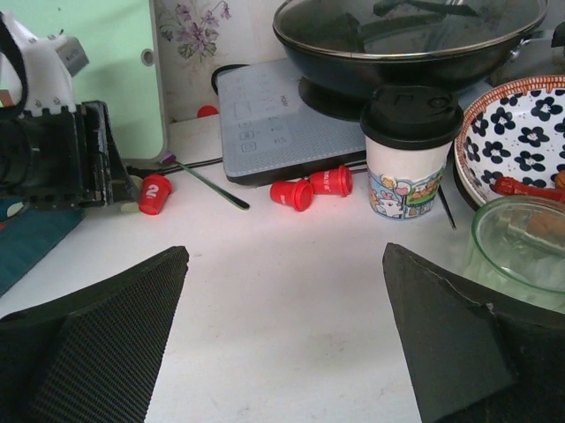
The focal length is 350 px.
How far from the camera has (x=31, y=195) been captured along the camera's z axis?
295mm

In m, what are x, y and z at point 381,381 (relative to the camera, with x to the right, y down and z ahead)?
(0.074, 0.129, 0.265)

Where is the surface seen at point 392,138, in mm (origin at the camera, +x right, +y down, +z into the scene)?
(90, -63, 289)

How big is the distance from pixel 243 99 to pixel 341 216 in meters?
0.236

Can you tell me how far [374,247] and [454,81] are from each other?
0.186 metres

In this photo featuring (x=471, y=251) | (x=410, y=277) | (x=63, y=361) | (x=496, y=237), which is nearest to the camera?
(x=63, y=361)

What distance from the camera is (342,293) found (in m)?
0.320

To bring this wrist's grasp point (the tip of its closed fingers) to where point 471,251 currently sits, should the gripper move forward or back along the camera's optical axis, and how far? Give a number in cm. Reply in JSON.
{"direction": "forward", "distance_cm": 9.3}

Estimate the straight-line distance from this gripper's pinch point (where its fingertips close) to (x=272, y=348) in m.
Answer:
0.174

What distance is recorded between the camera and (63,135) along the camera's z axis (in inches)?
11.52

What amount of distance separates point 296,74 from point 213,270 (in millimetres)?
334

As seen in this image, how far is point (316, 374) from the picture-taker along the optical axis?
27.5cm

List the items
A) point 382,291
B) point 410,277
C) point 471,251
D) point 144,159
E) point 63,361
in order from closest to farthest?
point 63,361 < point 410,277 < point 471,251 < point 382,291 < point 144,159

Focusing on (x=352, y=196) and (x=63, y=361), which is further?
(x=352, y=196)

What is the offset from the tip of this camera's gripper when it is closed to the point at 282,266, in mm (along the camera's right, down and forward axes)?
(3, 35, 201)

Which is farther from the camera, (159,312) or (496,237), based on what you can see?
(496,237)

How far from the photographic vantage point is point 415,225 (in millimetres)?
363

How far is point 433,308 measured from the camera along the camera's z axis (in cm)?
9.9

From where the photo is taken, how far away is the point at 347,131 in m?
0.409

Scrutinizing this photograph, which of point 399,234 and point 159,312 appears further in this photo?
point 399,234

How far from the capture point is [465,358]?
0.265 ft

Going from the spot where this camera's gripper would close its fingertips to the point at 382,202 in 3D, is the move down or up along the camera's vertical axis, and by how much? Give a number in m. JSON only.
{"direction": "up", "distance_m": 0.030}

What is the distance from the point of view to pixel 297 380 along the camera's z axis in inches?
10.76

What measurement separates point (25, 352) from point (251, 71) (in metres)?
0.556

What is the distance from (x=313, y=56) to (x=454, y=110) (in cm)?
15.3

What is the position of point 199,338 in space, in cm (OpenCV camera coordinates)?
(-7.6, 11.2, 30.7)

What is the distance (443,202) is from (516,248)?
0.354 feet
